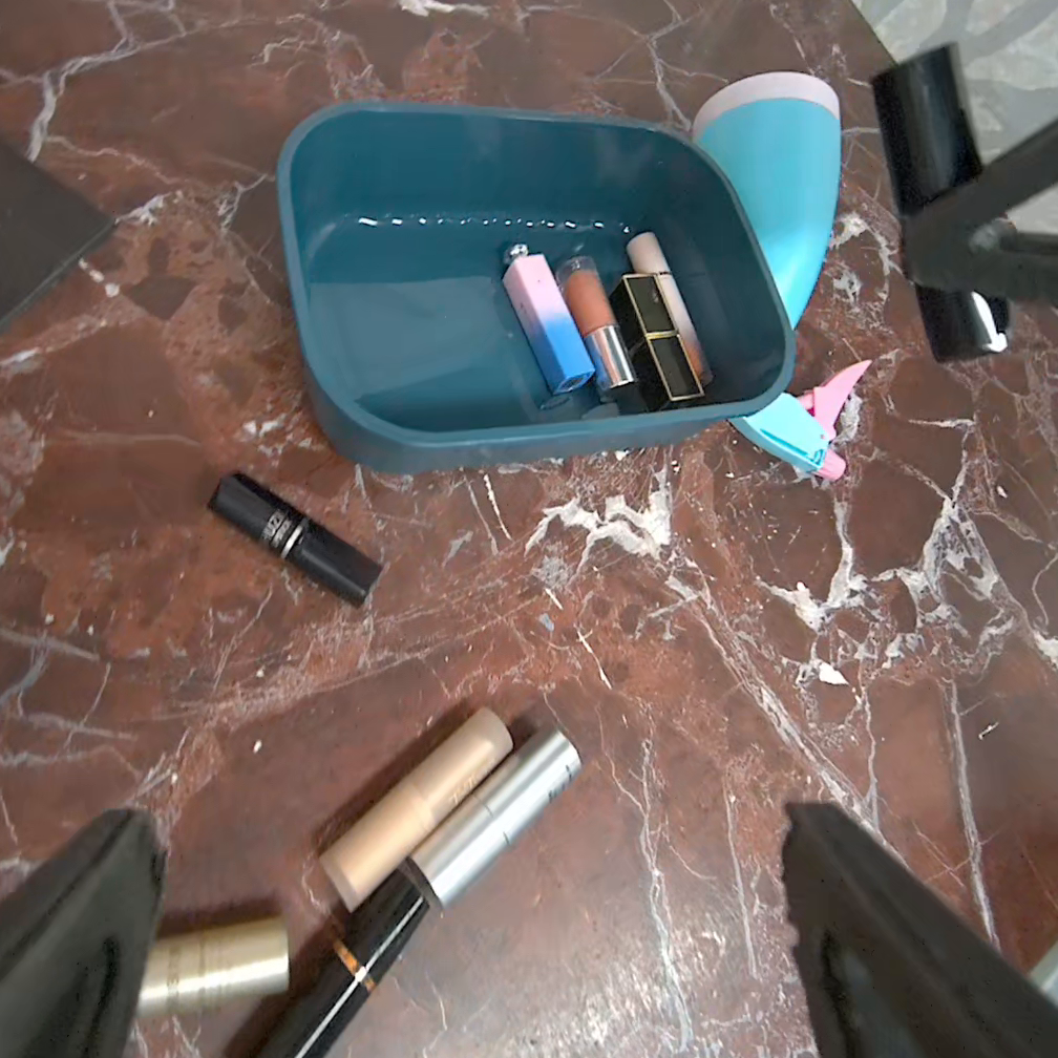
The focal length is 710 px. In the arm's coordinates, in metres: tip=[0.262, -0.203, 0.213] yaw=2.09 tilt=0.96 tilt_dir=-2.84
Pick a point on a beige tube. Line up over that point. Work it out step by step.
Beige tube: at (418, 803)
Where the gripper would land: (306, 826)
Offset right in the picture: about 0.039 m
Offset up in the picture: about 0.006 m
Picture right, in the arm's axes = (cos(yaw), sin(yaw)) = (cos(2.09), sin(2.09)) = (-0.496, 0.868)
Picture up, in the arm's axes = (-sin(yaw), cos(yaw)) = (-0.868, -0.496)
Move = offset right * picture right + offset up * picture up = 0.039 * (-0.496, 0.868) + 0.006 * (-0.868, -0.496) = (-0.025, 0.031) m
New position = tip + move = (0.262, -0.203) + (-0.025, 0.031) = (0.237, -0.172) m
Length of the move = sqrt((-0.025)^2 + 0.031^2) = 0.040 m
Lined up already (within 0.02 m)? 0.040 >= 0.02, so no
